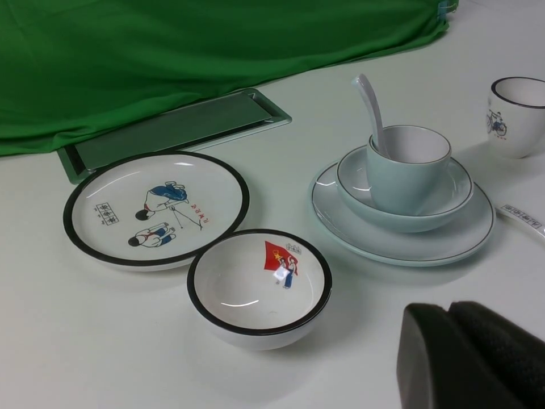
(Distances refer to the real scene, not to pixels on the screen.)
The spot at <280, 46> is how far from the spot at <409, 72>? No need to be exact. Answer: Around 21 centimetres.
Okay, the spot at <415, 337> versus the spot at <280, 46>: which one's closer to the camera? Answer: The spot at <415, 337>.
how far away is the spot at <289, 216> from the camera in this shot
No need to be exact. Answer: Around 55 centimetres.
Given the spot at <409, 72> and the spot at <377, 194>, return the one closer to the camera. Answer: The spot at <377, 194>.
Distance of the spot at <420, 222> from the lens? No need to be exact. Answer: Around 49 centimetres.
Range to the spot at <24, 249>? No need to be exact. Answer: Around 51 centimetres.
